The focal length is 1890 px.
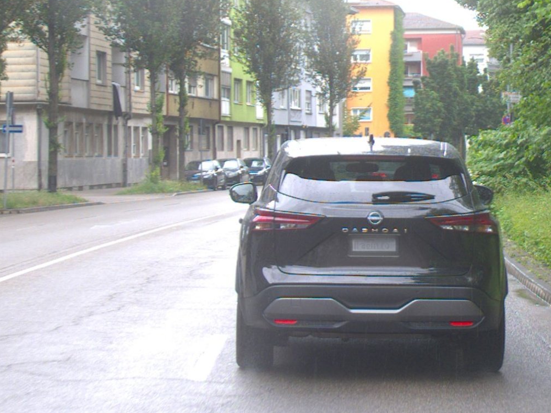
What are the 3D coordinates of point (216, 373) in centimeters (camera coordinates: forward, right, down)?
(1298, -40, 114)

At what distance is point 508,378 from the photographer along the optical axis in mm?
11920

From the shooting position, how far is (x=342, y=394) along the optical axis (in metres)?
11.7

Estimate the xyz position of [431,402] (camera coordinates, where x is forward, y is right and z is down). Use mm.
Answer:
(11585, 959, 1193)

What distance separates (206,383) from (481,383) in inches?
69.5

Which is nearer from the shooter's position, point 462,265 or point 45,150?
point 462,265

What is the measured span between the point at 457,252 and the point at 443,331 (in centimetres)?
49

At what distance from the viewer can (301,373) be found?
1196cm

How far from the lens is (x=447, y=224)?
460 inches

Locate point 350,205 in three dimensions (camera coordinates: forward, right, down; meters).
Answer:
(11.65, 0.46, -0.01)

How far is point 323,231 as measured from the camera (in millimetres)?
11700

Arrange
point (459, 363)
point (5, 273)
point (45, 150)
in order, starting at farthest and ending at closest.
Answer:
point (45, 150) > point (5, 273) > point (459, 363)

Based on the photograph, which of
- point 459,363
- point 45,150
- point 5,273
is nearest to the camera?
point 459,363

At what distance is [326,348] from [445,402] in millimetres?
812

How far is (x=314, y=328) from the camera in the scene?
11.7m

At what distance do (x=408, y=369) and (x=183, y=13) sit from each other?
6363 cm

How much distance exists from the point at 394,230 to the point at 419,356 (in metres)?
0.79

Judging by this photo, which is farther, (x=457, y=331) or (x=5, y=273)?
(x=5, y=273)

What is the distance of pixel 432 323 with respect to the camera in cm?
1167

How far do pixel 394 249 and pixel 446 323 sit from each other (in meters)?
0.55

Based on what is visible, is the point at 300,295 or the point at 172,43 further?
the point at 172,43

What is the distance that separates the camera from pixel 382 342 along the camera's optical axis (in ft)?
38.2

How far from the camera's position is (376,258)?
11.7m
